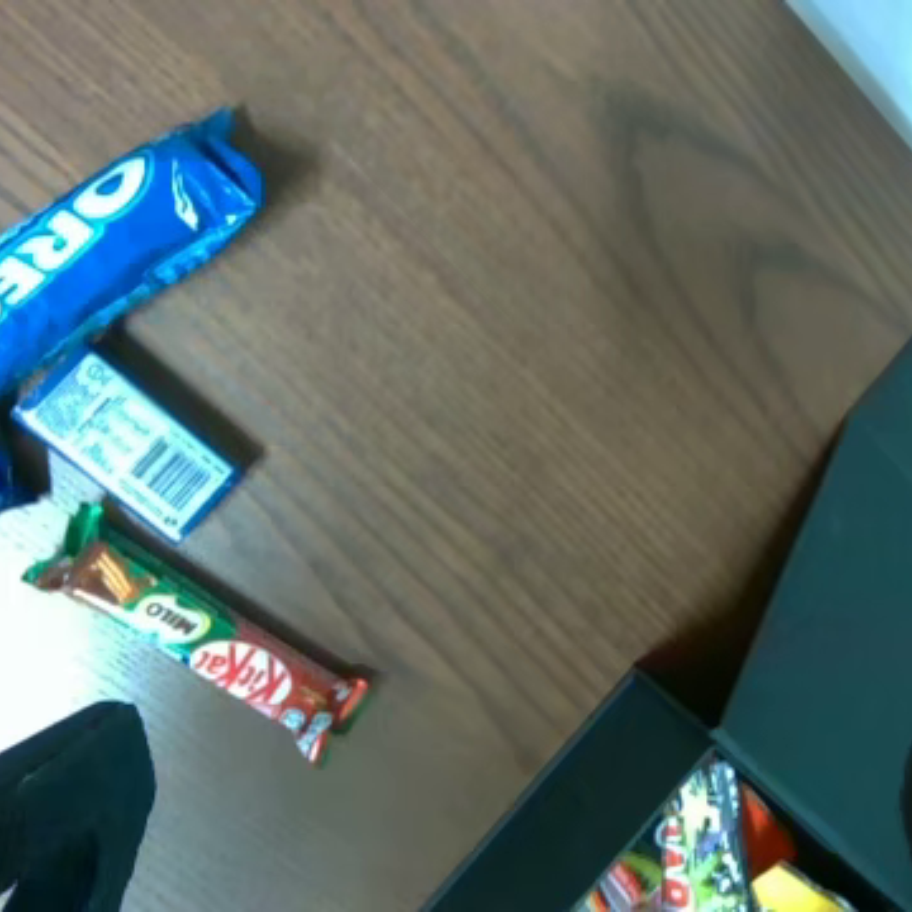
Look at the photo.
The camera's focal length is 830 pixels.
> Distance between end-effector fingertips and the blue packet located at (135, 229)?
26.5 cm
